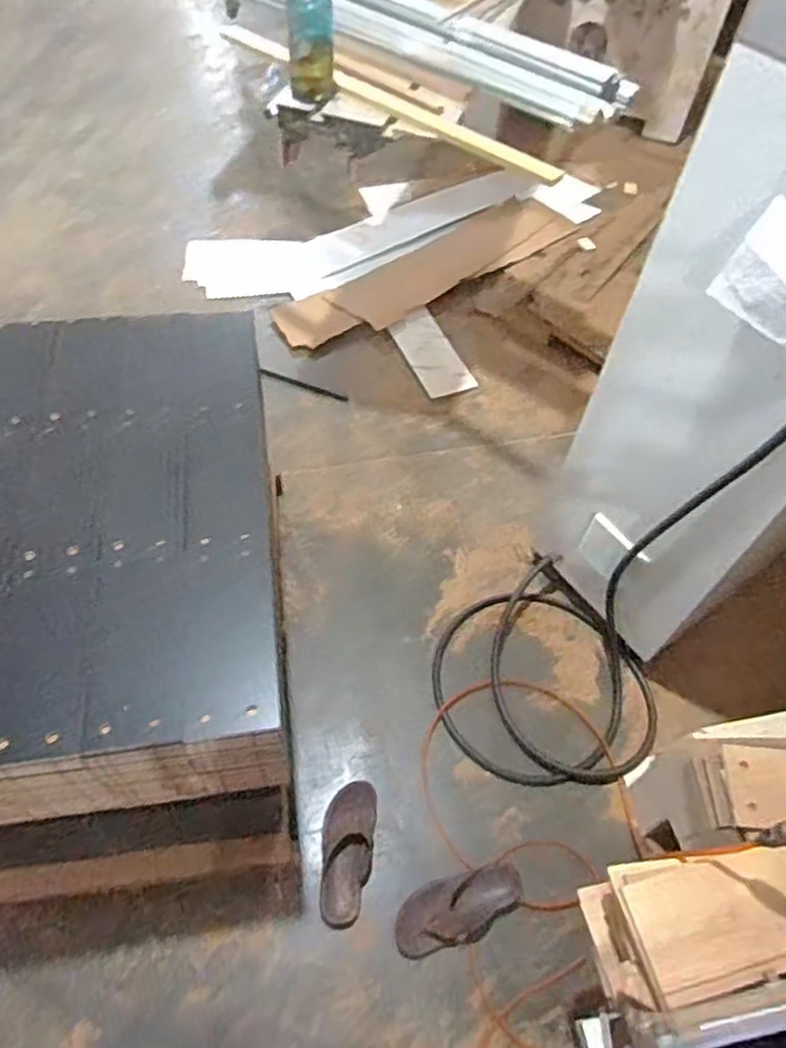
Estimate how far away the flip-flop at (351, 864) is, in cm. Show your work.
Opposite edges: (353, 781), (338, 929)
Actual size ≈ 29.6 cm
Apparent size = √((353 − 338)² + (929 − 781)²) = 149 px
Focal length ≈ 690 px
Depth = focal length × actual size ÷ apparent size = 690 × 29.6 ÷ 149 = 137.1 cm
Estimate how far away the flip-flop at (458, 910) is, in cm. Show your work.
Opposite edges: (394, 932), (523, 892)
Actual size ≈ 25.9 cm
Apparent size = √((523 − 394)² + (932 − 892)²) = 135 px
Depth = focal length × actual size ÷ apparent size = 690 × 25.9 ÷ 135 = 132.4 cm
